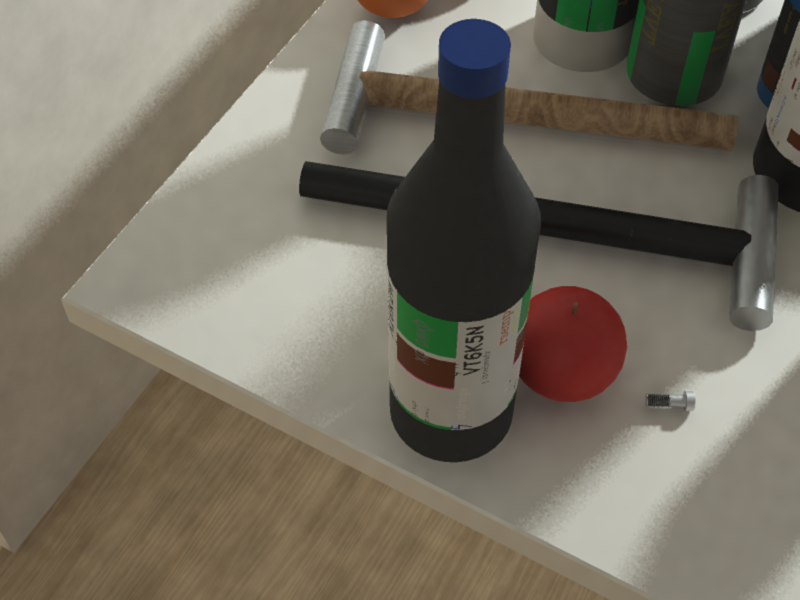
how far away is the hammer at (520, 105) from the bottle at (461, 261)
No need to be exact. 32 cm
What's the depth to the bottle at (461, 261)? No need to be exact. 58 cm
In three-dimensional space, how far apart are the bolt at (672, 400) and the spot at (774, 67)? No need to be exact. 28 cm
